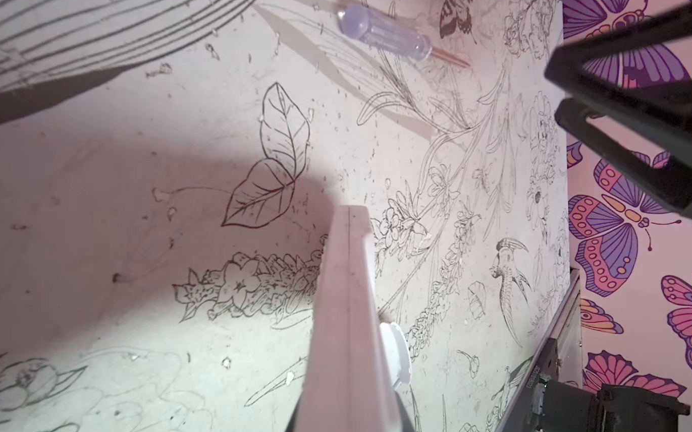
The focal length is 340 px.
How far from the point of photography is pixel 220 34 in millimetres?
139

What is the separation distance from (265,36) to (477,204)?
0.24 m

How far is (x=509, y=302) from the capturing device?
1.268ft

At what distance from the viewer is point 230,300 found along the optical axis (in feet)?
0.48

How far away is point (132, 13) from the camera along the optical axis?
117 millimetres

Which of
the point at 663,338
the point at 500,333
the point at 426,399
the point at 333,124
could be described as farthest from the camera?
the point at 663,338

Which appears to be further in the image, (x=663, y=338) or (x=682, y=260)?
(x=663, y=338)

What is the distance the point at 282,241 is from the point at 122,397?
0.08m

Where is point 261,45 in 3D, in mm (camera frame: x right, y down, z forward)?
(-38, -71, 152)

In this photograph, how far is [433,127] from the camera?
0.26m

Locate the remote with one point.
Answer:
[344,340]

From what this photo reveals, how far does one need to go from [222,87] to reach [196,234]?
0.06 meters

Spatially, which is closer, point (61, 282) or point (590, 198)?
point (61, 282)

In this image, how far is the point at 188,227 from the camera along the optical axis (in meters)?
0.13

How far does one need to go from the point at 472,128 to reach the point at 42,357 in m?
0.31

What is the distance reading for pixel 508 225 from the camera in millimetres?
379

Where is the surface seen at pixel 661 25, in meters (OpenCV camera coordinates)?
(0.127, -0.071, 0.136)

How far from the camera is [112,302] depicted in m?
0.12
